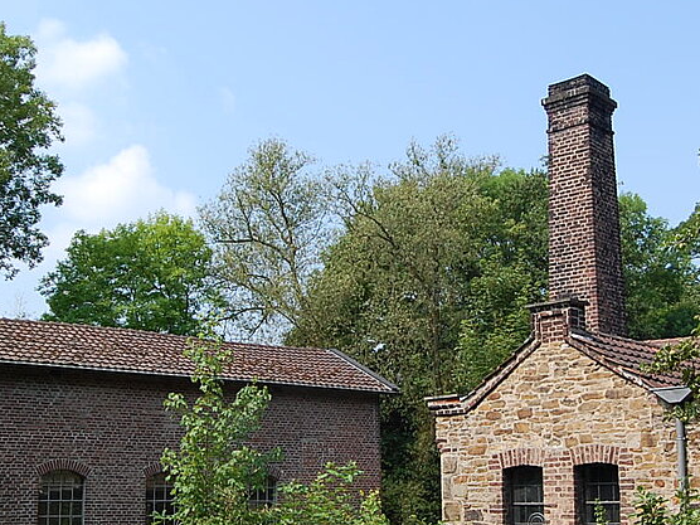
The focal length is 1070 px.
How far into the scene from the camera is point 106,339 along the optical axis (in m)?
23.2

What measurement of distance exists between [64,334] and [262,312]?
1535cm

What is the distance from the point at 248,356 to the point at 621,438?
1125 cm

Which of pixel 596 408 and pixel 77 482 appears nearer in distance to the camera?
pixel 596 408

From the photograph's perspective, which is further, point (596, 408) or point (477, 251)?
point (477, 251)

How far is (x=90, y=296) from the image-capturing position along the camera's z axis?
3980cm

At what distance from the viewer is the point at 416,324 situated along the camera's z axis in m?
30.0

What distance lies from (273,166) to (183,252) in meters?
5.51

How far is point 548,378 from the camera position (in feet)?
54.2

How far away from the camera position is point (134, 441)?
21940mm

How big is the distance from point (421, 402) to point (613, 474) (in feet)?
43.1

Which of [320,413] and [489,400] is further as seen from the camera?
[320,413]

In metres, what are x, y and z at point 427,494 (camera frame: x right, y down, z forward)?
(2.01, 6.01, 27.48)

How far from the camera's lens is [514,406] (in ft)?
55.4

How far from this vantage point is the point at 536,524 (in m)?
16.4

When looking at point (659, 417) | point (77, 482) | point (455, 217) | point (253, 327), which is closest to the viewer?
point (659, 417)

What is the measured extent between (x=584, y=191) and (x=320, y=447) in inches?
405

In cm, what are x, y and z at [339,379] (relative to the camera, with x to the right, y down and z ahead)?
(-25, 276, 2517)

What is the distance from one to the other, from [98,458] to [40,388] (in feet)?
5.98

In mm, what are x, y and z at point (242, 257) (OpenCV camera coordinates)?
(-3829, -172, 38389)

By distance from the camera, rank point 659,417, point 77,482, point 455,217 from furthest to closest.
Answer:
point 455,217 > point 77,482 > point 659,417

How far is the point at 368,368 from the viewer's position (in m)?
28.8

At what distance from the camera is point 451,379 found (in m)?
29.4
